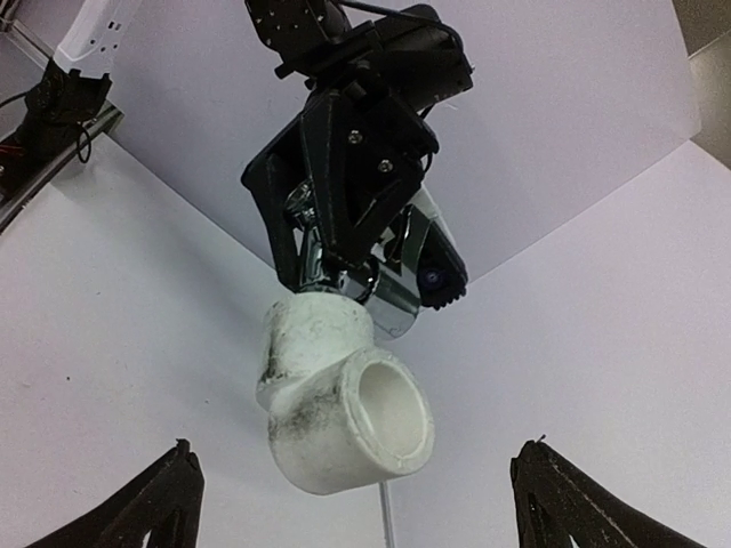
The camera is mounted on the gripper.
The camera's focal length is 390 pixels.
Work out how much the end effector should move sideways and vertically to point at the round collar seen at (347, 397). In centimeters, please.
left by 0.4 centimetres / up by 2.8 centimetres
